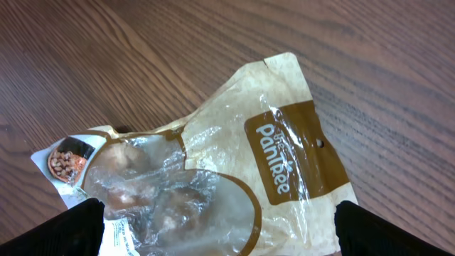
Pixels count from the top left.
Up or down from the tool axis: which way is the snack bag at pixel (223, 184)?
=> Down.
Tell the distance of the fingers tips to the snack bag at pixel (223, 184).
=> 2.8 inches.
